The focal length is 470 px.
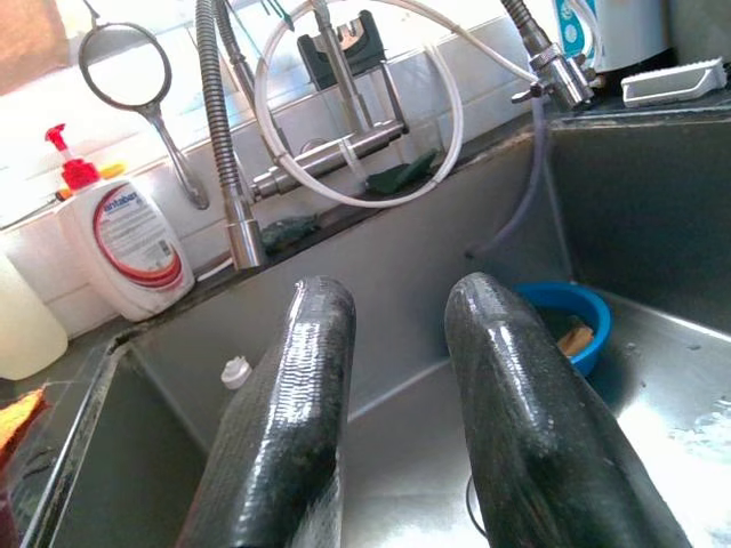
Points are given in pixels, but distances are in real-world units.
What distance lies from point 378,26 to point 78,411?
1.594 ft

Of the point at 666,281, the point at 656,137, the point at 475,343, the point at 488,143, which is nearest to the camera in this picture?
the point at 475,343

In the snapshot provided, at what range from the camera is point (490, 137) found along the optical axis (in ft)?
1.853

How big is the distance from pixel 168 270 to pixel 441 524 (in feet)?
1.140

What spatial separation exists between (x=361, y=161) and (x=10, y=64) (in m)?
0.343

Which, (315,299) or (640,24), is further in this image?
(640,24)

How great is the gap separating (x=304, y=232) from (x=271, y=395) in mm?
431

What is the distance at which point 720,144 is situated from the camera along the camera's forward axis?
1.202ft

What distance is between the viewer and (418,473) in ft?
1.477

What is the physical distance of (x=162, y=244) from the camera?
450mm

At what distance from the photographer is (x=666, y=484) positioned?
35.2 centimetres

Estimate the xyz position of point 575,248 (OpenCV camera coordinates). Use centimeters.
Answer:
(26.0, -2.9, 57.5)

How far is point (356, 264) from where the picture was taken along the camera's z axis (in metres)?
0.500

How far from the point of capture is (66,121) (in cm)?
50.5

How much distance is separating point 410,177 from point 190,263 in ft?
0.860

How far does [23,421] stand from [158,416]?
0.340 feet

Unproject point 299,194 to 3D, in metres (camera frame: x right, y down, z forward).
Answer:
(-0.077, -0.084, 0.496)

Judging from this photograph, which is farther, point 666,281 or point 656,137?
point 666,281

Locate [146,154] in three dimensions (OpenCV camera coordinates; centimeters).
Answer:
(-24.7, -12.9, 50.0)

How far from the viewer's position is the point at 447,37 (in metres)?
0.542

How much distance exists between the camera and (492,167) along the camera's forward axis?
1.758 ft

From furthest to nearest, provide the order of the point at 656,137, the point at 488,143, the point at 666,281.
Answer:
1. the point at 488,143
2. the point at 666,281
3. the point at 656,137
